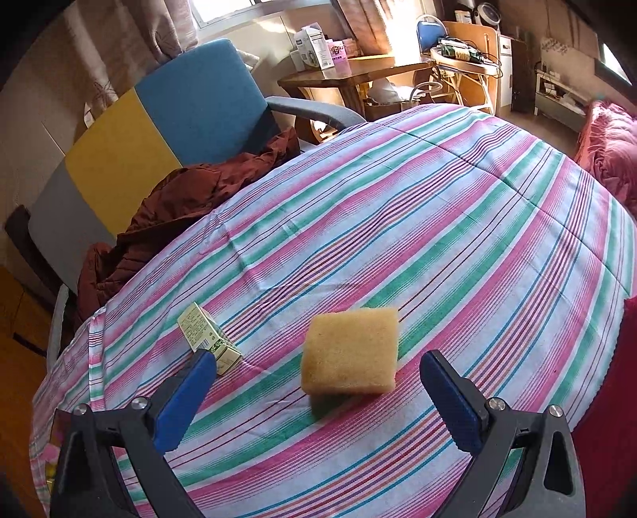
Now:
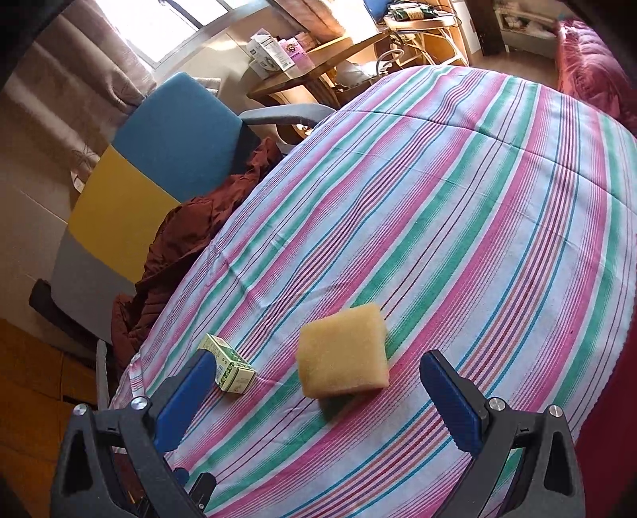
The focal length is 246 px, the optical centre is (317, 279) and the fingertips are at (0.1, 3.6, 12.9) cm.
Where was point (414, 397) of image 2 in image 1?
[411, 407]
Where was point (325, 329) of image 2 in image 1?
[338, 323]
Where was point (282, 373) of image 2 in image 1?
[272, 362]
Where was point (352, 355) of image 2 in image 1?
[367, 353]
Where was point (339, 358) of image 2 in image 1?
[352, 353]
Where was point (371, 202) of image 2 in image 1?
[394, 215]
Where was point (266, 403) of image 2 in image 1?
[248, 390]
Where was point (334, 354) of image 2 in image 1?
[346, 349]
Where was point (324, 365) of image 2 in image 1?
[334, 358]
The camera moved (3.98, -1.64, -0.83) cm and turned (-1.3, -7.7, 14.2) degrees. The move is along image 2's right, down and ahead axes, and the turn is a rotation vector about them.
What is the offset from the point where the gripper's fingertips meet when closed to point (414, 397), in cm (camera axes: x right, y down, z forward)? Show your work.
Match in image 1: (411, 407)
Lens distortion: too large to triangulate
Depth by eye ≈ 15.1 cm
Right of the camera ≈ 7.0 cm
Down from the camera ≈ 8.5 cm
From the fingertips = (right, down, depth) - fingertips = (7.0, 8.5, 15.1) - (0.1, 3.6, 12.9) = (6.9, 4.9, 2.2) cm
Between the fingers? no
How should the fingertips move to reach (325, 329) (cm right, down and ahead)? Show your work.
Match in image 1: (338, 323)
Lens distortion: small
Corrected for the turn = (338, 323) rotated by (1.3, 7.7, -14.2) degrees = (381, 308)
Shift in x = 381 - 325 = 56 px
Pixels from centre = 381 - 317 = 64 px
Depth = (focal length * move right - pixels from centre * move ahead) / shift = (246 * 3.98 - 64 * (-0.83)) / 56 = (979.08 - (-53.12)) / 56 = 1032.2 / 56 = 18.4 cm
Right of the camera = (x - centre x) * depth / focal length = (325 - 317) * 18.4 / 246 = 0.6 cm
Down from the camera = (y - centre y) * depth / focal length = (329 - 279) * 18.4 / 246 = 3.7 cm
From the fingertips = (right, down, depth) - fingertips = (0.6, 3.7, 18.4) - (0.1, 3.6, 12.9) = (0.5, 0.1, 5.5) cm
Between the fingers? no
